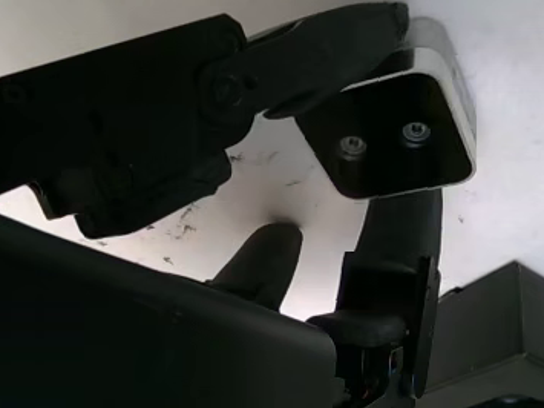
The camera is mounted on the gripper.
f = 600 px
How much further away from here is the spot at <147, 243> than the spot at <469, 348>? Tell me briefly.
The range offset of the spot at <147, 243> beyond the spot at <469, 348> is 1.8 inches.
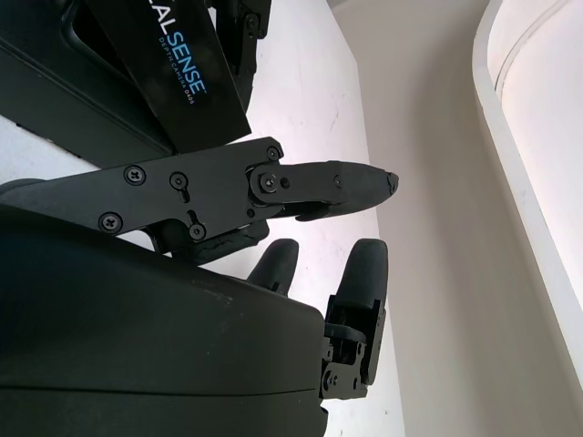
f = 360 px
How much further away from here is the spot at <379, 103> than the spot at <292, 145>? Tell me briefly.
The range offset of the spot at <379, 103> beyond the spot at <292, 145> is 13.9 inches.
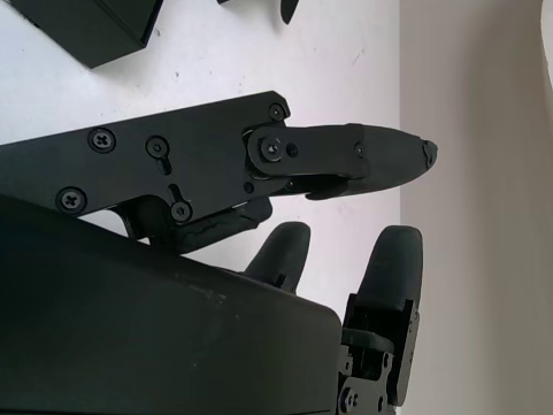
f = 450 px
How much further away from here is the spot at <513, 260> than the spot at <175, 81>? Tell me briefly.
The range offset of the spot at <513, 260> beyond the spot at <175, 81> is 12.9 inches.
